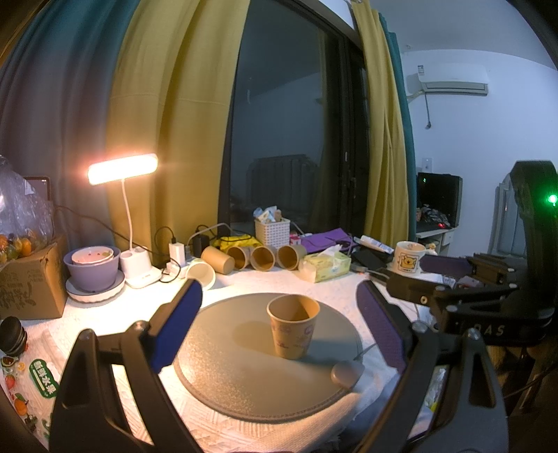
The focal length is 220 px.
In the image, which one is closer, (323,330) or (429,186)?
(323,330)

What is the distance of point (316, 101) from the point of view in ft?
3.621

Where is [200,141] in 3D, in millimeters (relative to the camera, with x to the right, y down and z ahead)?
(-221, -240, 551)

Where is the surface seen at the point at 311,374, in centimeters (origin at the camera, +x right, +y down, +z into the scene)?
(4.7, 20.6, 24.1)

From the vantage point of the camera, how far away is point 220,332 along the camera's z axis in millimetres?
329

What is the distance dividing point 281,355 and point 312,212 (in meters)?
1.043

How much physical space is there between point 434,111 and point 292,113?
1.794 metres

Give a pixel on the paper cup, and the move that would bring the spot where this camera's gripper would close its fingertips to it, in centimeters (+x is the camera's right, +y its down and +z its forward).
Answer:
[293, 326], offset (2.0, 9.1, 11.6)

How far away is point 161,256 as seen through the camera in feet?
1.809

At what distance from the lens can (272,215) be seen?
0.734 m

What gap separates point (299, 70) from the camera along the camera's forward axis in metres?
0.974

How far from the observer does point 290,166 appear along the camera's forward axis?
3.477 feet

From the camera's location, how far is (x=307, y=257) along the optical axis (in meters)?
0.576

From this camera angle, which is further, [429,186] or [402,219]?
[429,186]

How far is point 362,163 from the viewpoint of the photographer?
119.4 cm

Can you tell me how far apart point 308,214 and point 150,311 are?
3.324 ft

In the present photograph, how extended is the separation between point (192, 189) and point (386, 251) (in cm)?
63.3

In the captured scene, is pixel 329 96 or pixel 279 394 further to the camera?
pixel 329 96

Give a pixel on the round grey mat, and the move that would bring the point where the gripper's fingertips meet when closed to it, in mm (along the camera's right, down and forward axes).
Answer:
(244, 383), offset (-43, 174, 93)
